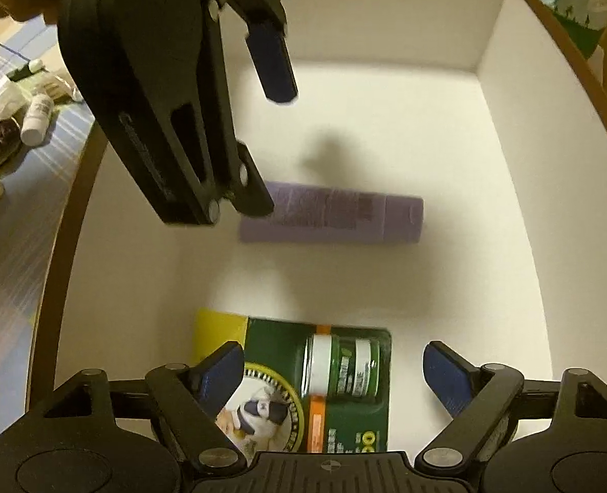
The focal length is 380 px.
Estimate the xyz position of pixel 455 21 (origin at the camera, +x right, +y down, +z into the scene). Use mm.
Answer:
(122, -188, 259)

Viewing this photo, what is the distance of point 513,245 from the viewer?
234 millimetres

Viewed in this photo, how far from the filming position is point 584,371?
76 mm

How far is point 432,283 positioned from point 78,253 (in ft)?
0.629

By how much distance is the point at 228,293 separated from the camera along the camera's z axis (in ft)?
0.733

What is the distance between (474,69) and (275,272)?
263 mm

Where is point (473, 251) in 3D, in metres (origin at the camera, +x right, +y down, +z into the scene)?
(0.111, 0.003, 0.233)

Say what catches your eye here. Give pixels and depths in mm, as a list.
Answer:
- small white bottle (37, 114): 277 mm

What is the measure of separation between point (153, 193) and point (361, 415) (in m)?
0.154

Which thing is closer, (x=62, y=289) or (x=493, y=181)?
(x=62, y=289)

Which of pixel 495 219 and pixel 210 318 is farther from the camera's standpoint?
pixel 495 219

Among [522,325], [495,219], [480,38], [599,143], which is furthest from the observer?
[480,38]

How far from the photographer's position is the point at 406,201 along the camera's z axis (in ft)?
0.717

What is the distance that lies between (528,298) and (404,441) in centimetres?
12.2

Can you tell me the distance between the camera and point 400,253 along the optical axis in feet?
0.766

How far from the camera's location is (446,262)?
0.231 meters

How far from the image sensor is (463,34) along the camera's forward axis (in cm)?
27.0

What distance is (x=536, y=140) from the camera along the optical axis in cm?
21.9
